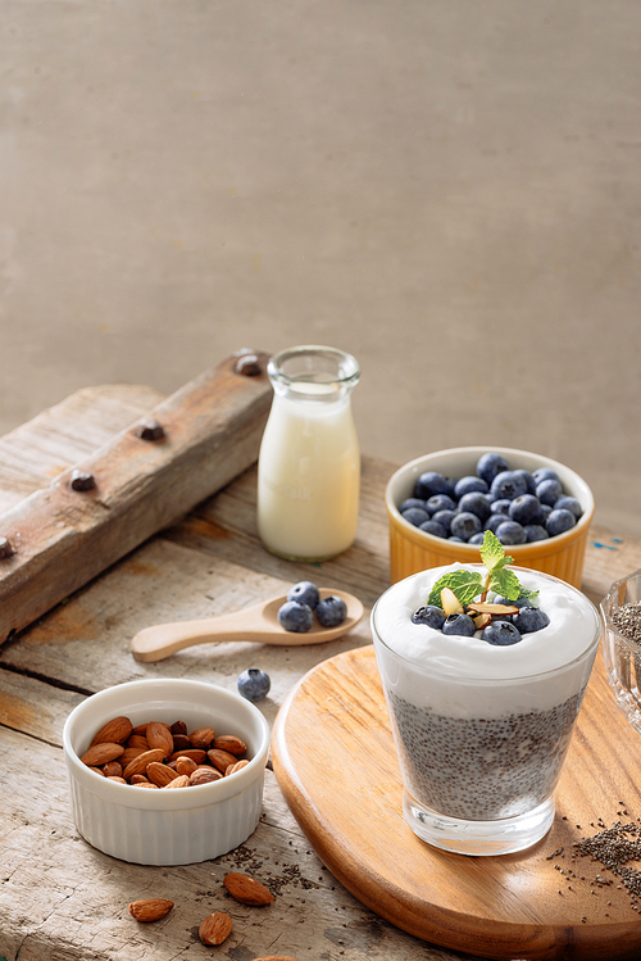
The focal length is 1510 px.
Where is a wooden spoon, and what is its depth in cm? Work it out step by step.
Position in the image: (241, 630)
Edges: (131, 643), (362, 612)
Span in pixels = √((362 − 131)² + (643 − 612)²) = 233 px
True span ≈ 10.5 cm
Depth = focal length × true span / span in pixels = 1510 × 10.5 / 233 = 68.0 cm
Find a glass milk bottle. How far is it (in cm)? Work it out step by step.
Position in the image: (309, 457)
Edges: (304, 560), (314, 347)
Span in pixels = √((314 − 304)² + (560 − 347)²) = 213 px
True span ≈ 10.7 cm
Depth = focal length × true span / span in pixels = 1510 × 10.7 / 213 = 75.9 cm
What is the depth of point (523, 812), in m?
0.554
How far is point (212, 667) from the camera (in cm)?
67.1
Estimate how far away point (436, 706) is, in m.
0.529
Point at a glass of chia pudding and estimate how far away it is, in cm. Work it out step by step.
Position in the image: (482, 703)
Edges: (474, 855), (505, 560)
Span in pixels = √((505 − 474)² + (855 − 560)²) = 297 px
True span ≈ 10.6 cm
Depth = focal length × true span / span in pixels = 1510 × 10.6 / 297 = 53.9 cm
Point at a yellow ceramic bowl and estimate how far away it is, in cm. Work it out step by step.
Position in the image: (449, 552)
Edges: (387, 513), (587, 526)
Span in pixels = √((587 − 387)² + (526 − 513)²) = 200 px
True span ≈ 9.5 cm
Depth = focal length × true span / span in pixels = 1510 × 9.5 / 200 = 71.7 cm
